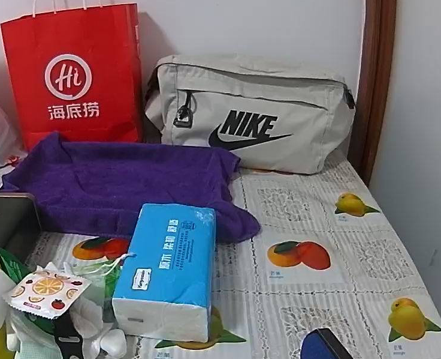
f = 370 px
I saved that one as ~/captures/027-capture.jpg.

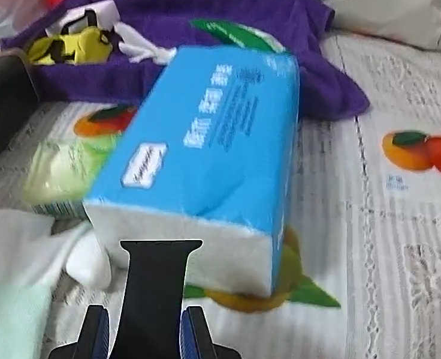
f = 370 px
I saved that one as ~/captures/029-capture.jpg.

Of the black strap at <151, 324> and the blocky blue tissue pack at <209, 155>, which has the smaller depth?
The black strap sits closer.
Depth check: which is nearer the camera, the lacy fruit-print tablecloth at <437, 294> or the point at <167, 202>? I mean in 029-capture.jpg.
The point at <167, 202> is closest.
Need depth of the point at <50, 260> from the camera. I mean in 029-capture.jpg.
I'd estimate 18.8 cm.
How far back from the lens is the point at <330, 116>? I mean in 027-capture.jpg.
Roughly 63.2 cm.
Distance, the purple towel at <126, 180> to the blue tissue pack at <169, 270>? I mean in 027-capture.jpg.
Just about 27.9 cm.
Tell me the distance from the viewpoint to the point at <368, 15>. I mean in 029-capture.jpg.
Its depth is about 39.0 cm.
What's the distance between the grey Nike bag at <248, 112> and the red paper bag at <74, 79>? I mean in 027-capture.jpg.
Close to 30.3 cm.
